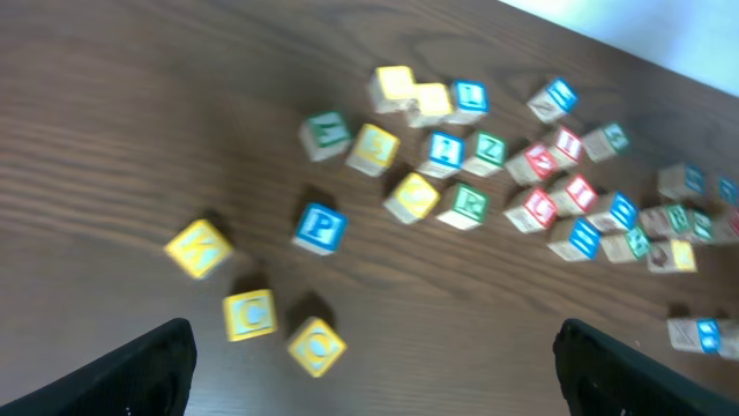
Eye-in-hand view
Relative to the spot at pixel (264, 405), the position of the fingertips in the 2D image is higher.
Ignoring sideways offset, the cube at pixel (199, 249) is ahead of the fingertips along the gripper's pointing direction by 147 mm.
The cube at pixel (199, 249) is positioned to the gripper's left.
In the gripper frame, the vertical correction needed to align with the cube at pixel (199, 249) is 66 mm down.
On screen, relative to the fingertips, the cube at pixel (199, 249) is higher.
